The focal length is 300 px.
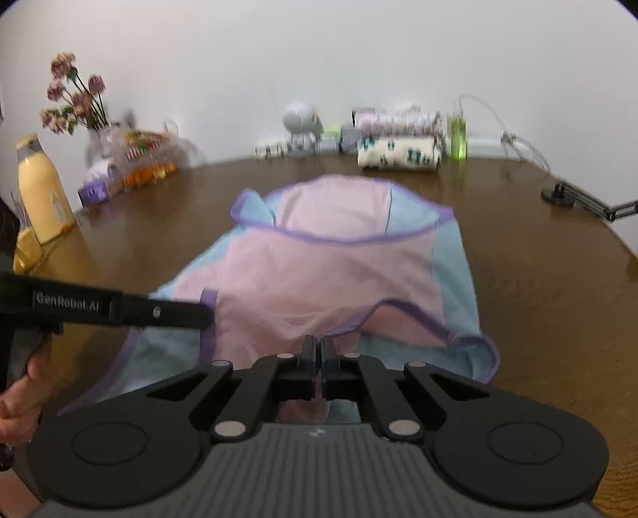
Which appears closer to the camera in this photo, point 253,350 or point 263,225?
point 253,350

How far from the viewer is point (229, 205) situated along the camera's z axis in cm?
46.6

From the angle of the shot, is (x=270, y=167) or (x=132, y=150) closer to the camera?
(x=270, y=167)

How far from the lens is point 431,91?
1.871 feet

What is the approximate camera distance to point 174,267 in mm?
323

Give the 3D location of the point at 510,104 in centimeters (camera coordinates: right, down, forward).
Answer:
(44.9, -39.7, 51.7)

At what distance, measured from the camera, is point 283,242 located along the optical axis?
31.3cm

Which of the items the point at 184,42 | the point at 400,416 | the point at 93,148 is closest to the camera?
the point at 400,416

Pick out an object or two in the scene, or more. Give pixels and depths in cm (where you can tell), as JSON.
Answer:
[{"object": "cream bottle", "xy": [41, 191]}, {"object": "tissue box", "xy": [93, 191], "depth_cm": 73.7}]

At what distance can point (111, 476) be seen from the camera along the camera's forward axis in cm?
3.5

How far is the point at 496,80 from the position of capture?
0.497 meters

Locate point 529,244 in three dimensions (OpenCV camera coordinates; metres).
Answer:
(0.222, -0.030, 0.260)

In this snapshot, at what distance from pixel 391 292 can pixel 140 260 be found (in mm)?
329

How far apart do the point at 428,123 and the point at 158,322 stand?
1.530 ft

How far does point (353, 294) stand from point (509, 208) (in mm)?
265

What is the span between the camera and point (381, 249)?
277mm

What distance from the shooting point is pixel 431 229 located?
0.975 feet

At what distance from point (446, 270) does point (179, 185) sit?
0.666m
